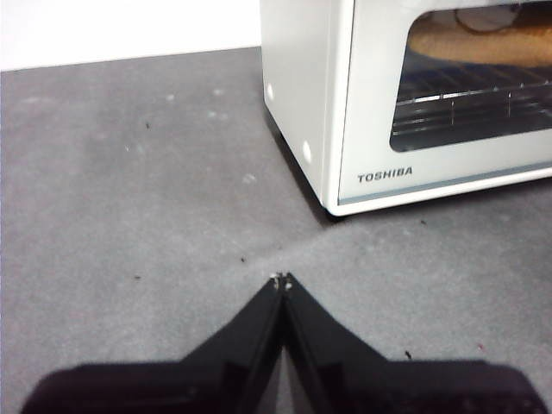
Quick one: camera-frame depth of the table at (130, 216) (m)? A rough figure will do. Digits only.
0.32
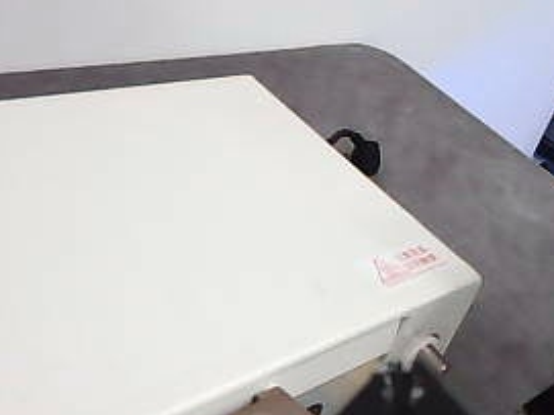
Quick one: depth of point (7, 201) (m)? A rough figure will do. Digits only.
0.41
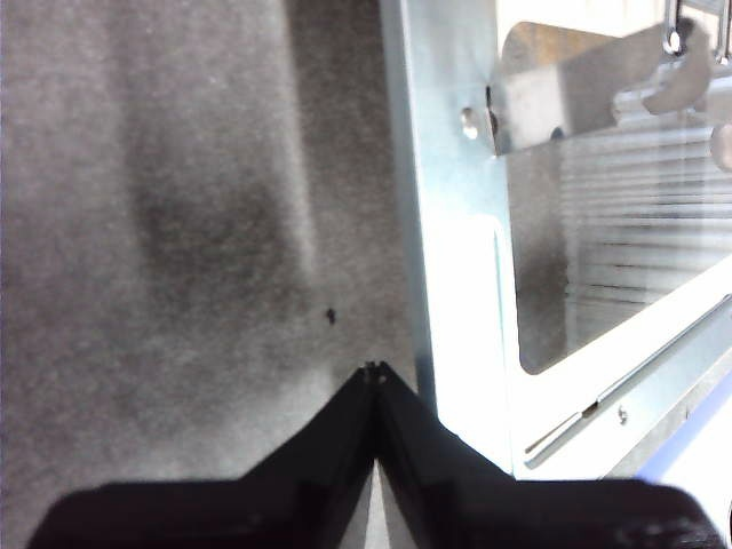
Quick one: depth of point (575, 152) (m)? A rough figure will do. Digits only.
0.22
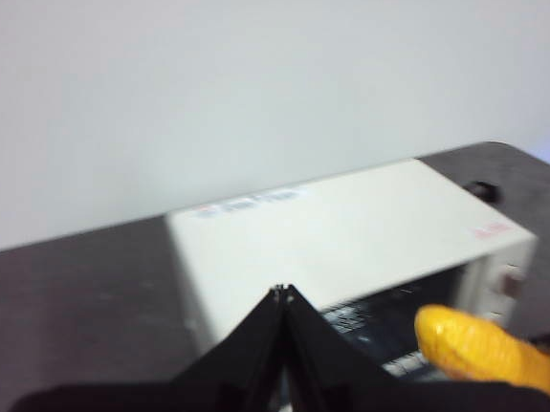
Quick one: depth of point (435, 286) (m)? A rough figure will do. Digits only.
0.51
